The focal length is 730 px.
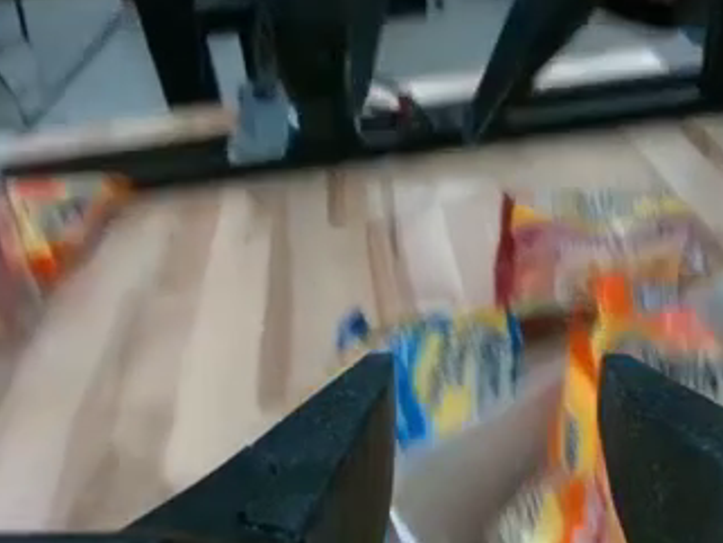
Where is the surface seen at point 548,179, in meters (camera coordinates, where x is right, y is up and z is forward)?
(0.150, 0.074, 0.573)

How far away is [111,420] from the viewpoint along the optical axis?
1.385 feet

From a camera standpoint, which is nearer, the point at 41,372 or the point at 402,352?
the point at 402,352

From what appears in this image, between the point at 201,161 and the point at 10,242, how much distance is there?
0.191 m

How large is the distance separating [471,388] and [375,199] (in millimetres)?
275

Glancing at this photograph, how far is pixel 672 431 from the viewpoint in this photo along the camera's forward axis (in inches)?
3.00

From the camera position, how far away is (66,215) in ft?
1.888

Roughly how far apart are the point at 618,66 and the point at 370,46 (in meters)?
0.534

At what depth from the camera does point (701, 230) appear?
48.6cm

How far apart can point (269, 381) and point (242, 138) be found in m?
0.303

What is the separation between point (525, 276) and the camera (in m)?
0.423

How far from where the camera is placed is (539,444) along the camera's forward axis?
0.931 feet

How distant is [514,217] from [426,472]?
23.4 centimetres

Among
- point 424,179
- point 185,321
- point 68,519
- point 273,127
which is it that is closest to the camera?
point 68,519

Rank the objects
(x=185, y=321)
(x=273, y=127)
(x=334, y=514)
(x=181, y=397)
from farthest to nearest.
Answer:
(x=273, y=127) → (x=185, y=321) → (x=181, y=397) → (x=334, y=514)

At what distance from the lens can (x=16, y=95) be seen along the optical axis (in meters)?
3.395

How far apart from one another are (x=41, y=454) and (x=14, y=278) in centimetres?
14.0

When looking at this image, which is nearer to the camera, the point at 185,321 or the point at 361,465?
the point at 361,465

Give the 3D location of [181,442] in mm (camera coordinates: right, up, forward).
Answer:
(-94, -90, 399)

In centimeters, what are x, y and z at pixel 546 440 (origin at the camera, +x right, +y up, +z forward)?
(7.3, -6.7, 28.3)

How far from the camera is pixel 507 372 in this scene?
35.3 centimetres

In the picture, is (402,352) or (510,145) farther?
(510,145)

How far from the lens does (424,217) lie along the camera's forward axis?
554 mm
